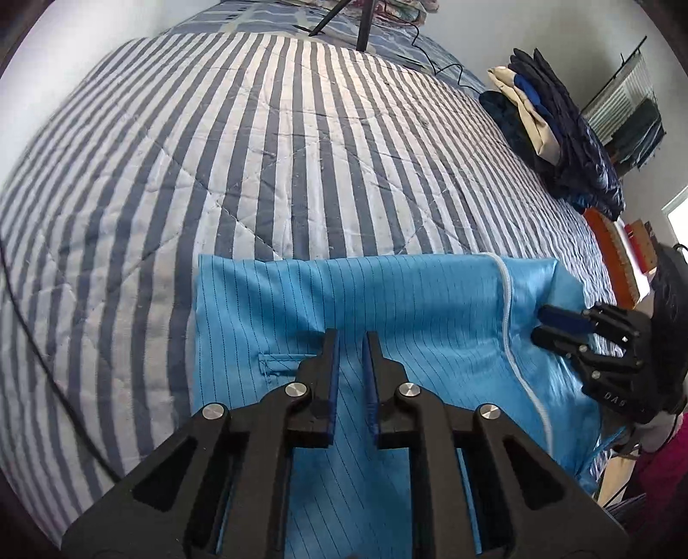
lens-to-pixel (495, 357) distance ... 0.139 metres
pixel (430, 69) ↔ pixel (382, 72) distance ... 0.297 metres
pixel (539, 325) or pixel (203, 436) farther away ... pixel (539, 325)
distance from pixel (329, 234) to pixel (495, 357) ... 0.127 metres
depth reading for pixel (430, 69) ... 0.486 metres
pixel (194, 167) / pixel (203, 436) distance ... 0.148 metres
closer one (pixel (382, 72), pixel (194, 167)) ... pixel (194, 167)
